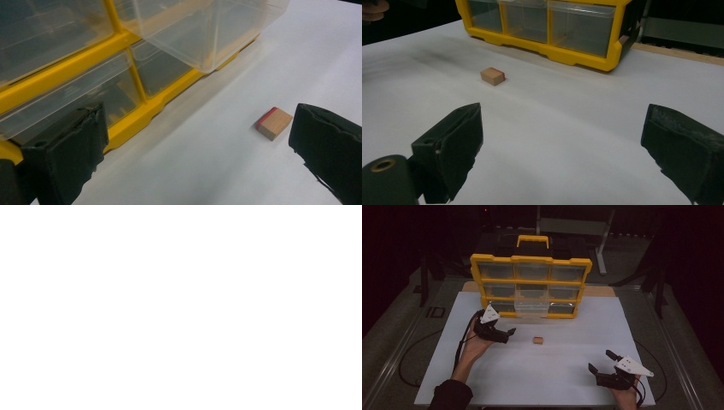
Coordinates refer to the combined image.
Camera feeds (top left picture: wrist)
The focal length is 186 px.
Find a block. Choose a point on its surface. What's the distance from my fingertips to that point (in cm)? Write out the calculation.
Where the fingertips would meet: at (197, 115), depth: about 11.4 cm
Block: at (274, 124), depth: about 21.1 cm
Forward = object depth - fingertip depth = 21.1 - 11.4 = 9.7 cm
Right of the fingertips: about 9.7 cm
Down from the fingertips: about 1.7 cm
Straight-line distance = sqrt(forward^2 + right^2 + down^2) = sqrt(9.7^2 + 9.7^2 + 1.7^2) = 13.8 cm
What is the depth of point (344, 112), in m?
0.229
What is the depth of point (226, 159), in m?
0.206
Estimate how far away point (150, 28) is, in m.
0.135
